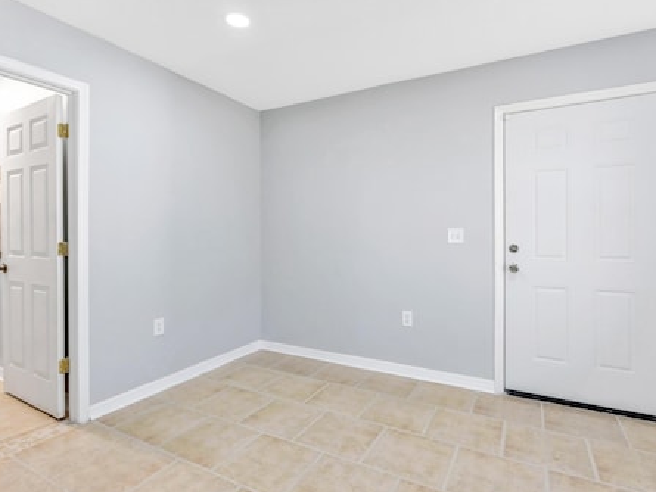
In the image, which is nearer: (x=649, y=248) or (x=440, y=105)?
(x=649, y=248)

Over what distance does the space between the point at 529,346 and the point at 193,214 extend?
2.76m

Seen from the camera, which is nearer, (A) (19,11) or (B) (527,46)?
(A) (19,11)

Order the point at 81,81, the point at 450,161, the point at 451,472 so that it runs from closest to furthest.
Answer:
the point at 451,472
the point at 81,81
the point at 450,161

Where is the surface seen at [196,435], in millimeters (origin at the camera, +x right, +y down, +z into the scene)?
(-772, 1112, 2236)

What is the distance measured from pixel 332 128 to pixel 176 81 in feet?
4.42

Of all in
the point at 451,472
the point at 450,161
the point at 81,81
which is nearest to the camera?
the point at 451,472

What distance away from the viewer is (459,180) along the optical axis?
2.86 m

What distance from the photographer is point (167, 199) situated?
2.85 meters

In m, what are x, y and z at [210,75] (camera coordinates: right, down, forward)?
(-0.93, -1.35, 2.91)

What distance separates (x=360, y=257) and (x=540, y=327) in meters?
1.46

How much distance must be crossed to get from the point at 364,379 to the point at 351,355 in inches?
13.0

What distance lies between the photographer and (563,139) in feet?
8.21

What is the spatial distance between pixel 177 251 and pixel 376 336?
1.80 metres

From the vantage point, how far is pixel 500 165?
2698 millimetres

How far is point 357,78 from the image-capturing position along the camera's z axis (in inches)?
117

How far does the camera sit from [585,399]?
8.23 ft

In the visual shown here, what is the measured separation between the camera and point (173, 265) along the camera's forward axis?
2922 millimetres

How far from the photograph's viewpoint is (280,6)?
2.01 metres

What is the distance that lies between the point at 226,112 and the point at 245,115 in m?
0.27

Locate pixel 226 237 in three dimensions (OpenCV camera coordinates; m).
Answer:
(-0.93, -0.08, 3.43)

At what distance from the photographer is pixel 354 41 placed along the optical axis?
93.9 inches

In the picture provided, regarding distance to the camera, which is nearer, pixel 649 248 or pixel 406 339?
pixel 649 248
